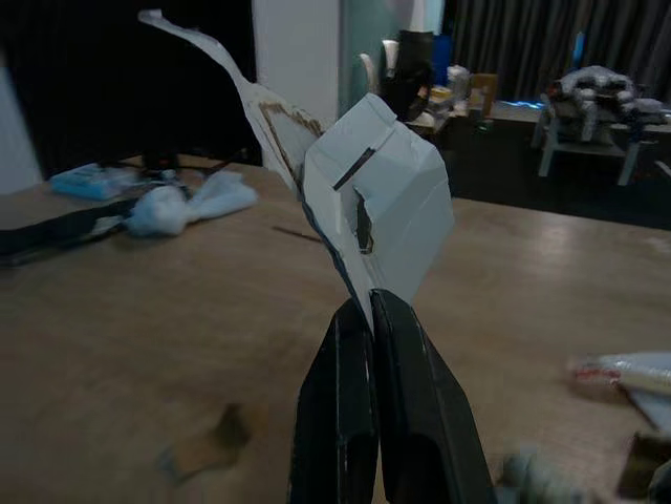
what depth is point (x=65, y=254) at
Use centimeters. No need to be exact.
37cm

Between point (x=590, y=442) and point (x=217, y=447), what's the distance? Use centimeters. No need to be exact.
18cm

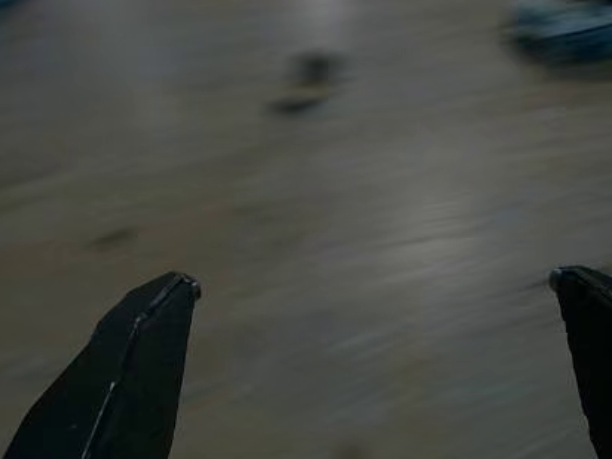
what depth is point (x=342, y=287) at
Use centimeters. No need to be exact.
22cm

Between point (x=342, y=287) and point (x=49, y=431), what's the distance? Use centimeters. No need to be exact.
15cm

